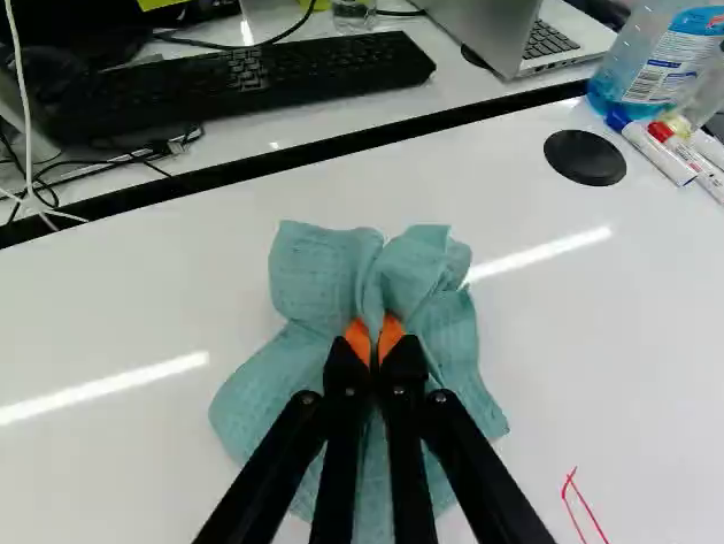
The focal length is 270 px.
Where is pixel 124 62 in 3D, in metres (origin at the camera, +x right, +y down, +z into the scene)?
(-0.342, -0.301, 0.407)

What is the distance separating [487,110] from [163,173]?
38.7cm

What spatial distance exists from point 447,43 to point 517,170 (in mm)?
260

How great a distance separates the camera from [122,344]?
21.9 centimetres

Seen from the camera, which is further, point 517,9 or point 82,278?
point 517,9

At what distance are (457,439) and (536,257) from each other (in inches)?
8.07

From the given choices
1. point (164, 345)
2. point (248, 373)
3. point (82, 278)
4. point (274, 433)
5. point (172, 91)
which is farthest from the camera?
point (172, 91)

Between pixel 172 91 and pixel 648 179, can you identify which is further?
pixel 172 91

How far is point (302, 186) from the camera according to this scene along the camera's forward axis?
29.5 centimetres

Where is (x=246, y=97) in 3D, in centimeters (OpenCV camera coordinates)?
(-13.2, -20.0, 32.6)

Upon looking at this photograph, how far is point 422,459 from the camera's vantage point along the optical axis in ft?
0.314

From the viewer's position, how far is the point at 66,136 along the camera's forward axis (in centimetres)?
30.0

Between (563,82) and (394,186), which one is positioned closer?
(394,186)

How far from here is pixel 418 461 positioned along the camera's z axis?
95 mm

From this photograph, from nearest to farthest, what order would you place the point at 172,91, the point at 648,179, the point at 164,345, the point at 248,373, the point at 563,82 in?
the point at 248,373 < the point at 164,345 < the point at 648,179 < the point at 172,91 < the point at 563,82

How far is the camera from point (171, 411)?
195mm

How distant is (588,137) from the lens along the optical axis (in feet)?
1.029

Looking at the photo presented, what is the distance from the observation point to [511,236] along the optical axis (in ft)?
0.838

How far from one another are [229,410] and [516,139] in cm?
38.9

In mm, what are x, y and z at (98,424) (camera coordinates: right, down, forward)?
(-185, 107, 192)

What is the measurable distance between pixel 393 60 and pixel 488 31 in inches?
5.08

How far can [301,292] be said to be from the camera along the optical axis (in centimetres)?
18.2

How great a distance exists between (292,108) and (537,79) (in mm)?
325
